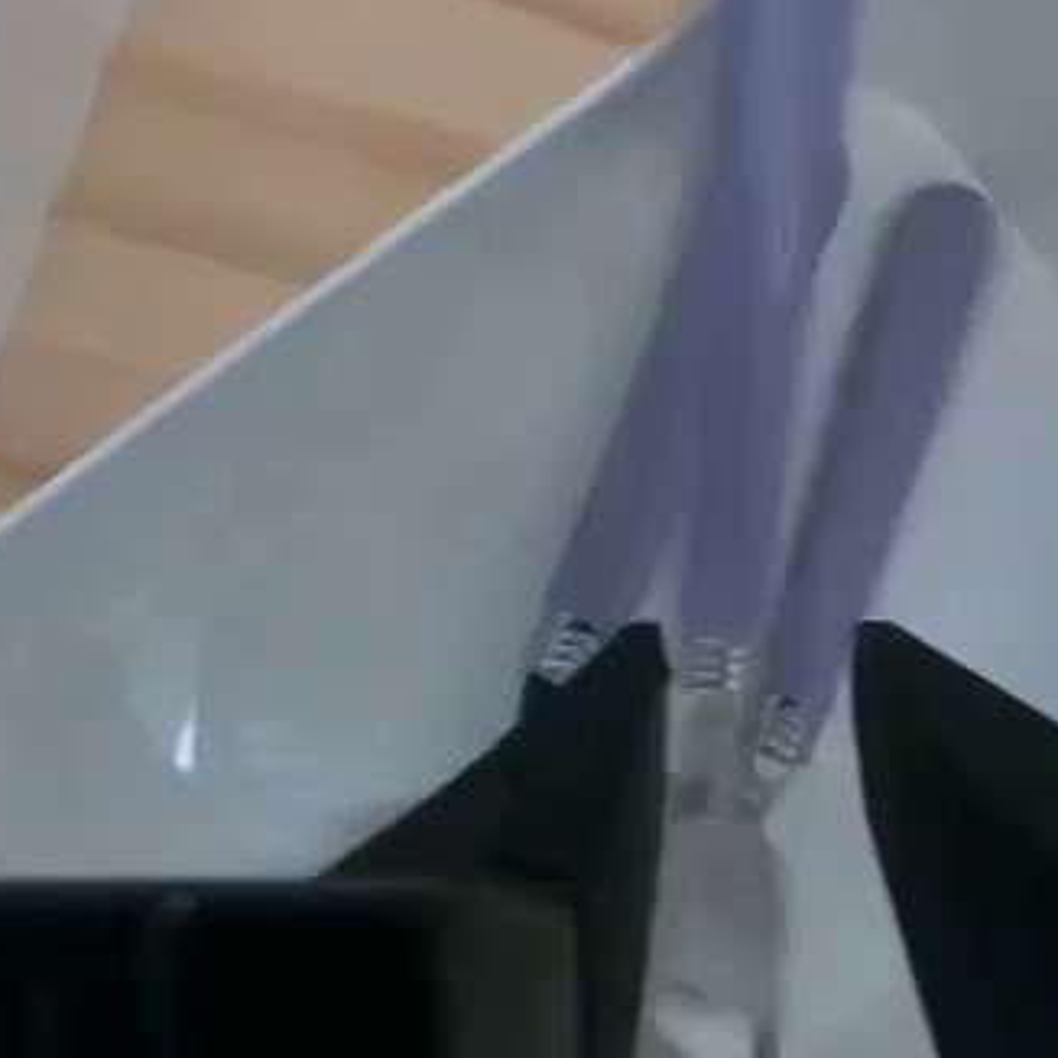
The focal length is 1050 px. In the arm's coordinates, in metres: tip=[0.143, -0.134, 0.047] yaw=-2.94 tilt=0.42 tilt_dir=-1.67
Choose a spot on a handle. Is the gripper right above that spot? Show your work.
Handle: at (774, 86)
Spot straight below the gripper: (694, 611)
Error right in the picture ≈ 0.013 m
Error up in the picture ≈ 0.084 m
Picture right, in the arm's axes = (cos(yaw), sin(yaw)) = (cos(-2.94), sin(-2.94)) = (-0.980, -0.200)
Picture up, in the arm's axes = (-sin(yaw), cos(yaw)) = (0.200, -0.980)
Move = error right × picture right + error up × picture up = 0.013 × (-0.980, -0.200) + 0.084 × (0.200, -0.980) = (0.004, -0.085) m
Target = tip + move = (0.143, -0.134) + (0.004, -0.085) = (0.147, -0.219) m
Distance to move = √(0.004² + (-0.085)²) = 0.085 m
Lined up (within 0.02 m)? 0.085 ≥ 0.02, so no
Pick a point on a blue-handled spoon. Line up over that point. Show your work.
Blue-handled spoon: at (761, 248)
Spot straight below the gripper: (694, 611)
Error right in the picture ≈ 0.011 m
Error up in the picture ≈ 0.057 m
Picture right, in the arm's axes = (cos(yaw), sin(yaw)) = (cos(-2.94), sin(-2.94)) = (-0.980, -0.200)
Picture up, in the arm's axes = (-sin(yaw), cos(yaw)) = (0.200, -0.980)
Move = error right × picture right + error up × picture up = 0.011 × (-0.980, -0.200) + 0.057 × (0.200, -0.980) = (0.001, -0.058) m
Target = tip + move = (0.143, -0.134) + (0.001, -0.058) = (0.144, -0.192) m
Distance to move = √(0.001² + (-0.058)²) = 0.058 m
Lined up to begin with (within 0.02 m)? 0.058 ≥ 0.02, so no
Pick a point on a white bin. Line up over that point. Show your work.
White bin: at (293, 540)
Spot straight below the gripper: (694, 611)
Error right in the picture ≈ -0.062 m
Error up in the picture ≈ 0.011 m
Picture right, in the arm's axes = (cos(yaw), sin(yaw)) = (cos(-2.94), sin(-2.94)) = (-0.980, -0.200)
Picture up, in the arm's axes = (-sin(yaw), cos(yaw)) = (0.200, -0.980)
Move = error right × picture right + error up × picture up = -0.062 × (-0.980, -0.200) + 0.011 × (0.200, -0.980) = (0.063, 0.002) m
Target = tip + move = (0.143, -0.134) + (0.063, 0.002) = (0.206, -0.132) m
Distance to move = √(0.063² + 0.002²) = 0.063 m
Lined up to begin with (within 0.02 m)? 0.063 ≥ 0.02, so no
